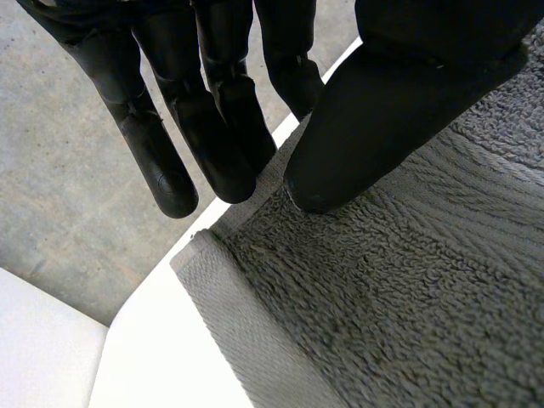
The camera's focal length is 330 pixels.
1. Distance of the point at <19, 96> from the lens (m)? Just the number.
0.475
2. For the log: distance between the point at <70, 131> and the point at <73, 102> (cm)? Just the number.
4.4
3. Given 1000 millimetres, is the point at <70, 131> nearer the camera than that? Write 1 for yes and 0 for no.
1
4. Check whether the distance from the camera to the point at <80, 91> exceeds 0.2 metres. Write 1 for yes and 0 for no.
1
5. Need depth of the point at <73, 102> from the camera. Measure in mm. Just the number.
502
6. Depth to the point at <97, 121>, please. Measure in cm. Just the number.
52.1
